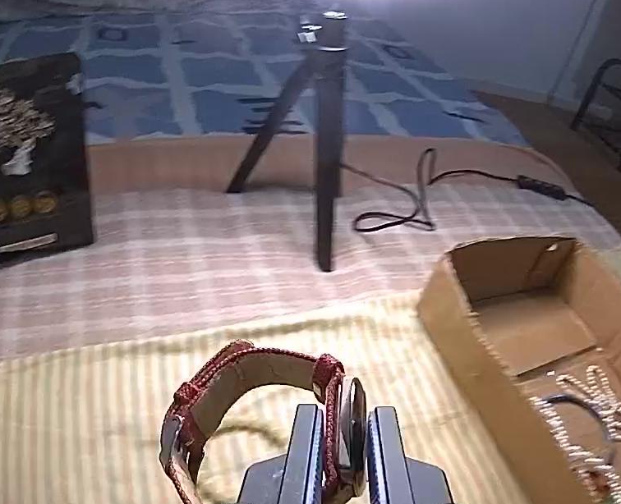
- larger camera distance point x=558, y=98 or point x=432, y=219: point x=558, y=98
- farther one between point x=372, y=426 and point x=303, y=481: point x=372, y=426
- camera distance difference point x=435, y=23 vs point x=11, y=112: 1389 mm
- point x=579, y=400 range from camera: 336 mm
- point x=579, y=400 to point x=435, y=23 dist: 1680 mm
